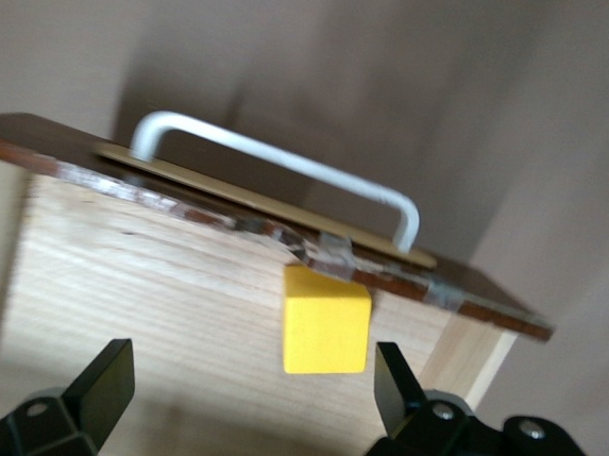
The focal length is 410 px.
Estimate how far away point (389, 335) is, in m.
0.295
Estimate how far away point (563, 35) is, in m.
0.338
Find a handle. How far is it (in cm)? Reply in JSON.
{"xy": [161, 121], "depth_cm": 21.6}
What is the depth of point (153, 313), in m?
0.281
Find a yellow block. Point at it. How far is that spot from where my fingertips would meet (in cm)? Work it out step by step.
Where the fingertips would meet: at (258, 352), depth ~ 16.4 cm
Yellow block: at (326, 317), depth ~ 24.3 cm
Forward = object depth - fingertip depth = 24.3 - 16.4 = 7.9 cm
Right of the fingertips ~ 3.5 cm
Down from the fingertips ~ 0.8 cm
Total distance = sqrt(forward**2 + right**2 + down**2) = sqrt(7.9**2 + 3.5**2 + 0.8**2) = 8.7 cm
